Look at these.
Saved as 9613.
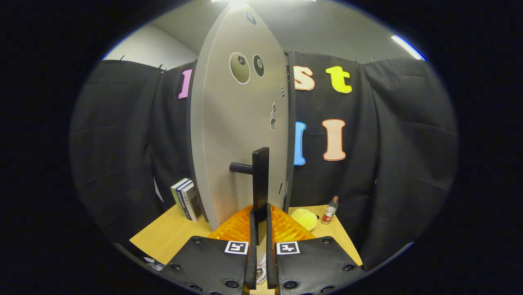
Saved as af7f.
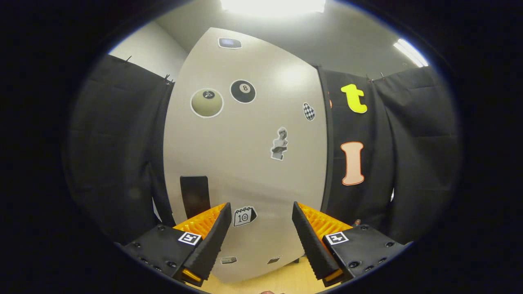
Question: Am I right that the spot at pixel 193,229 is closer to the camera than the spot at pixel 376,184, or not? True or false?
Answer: True

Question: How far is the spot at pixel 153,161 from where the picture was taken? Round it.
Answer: 67 cm

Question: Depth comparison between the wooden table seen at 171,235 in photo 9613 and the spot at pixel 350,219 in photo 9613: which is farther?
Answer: The spot at pixel 350,219 in photo 9613

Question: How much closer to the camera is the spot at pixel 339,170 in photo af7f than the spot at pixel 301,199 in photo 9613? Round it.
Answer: 12 cm

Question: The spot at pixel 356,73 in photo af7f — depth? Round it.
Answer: 66 cm

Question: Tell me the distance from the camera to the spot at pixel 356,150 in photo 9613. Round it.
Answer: 70 cm

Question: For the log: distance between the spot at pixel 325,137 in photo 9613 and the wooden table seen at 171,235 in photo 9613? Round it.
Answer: 106 cm

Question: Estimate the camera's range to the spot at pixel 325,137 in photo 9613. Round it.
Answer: 71 cm

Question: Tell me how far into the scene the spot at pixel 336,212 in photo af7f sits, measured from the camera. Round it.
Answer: 67 cm

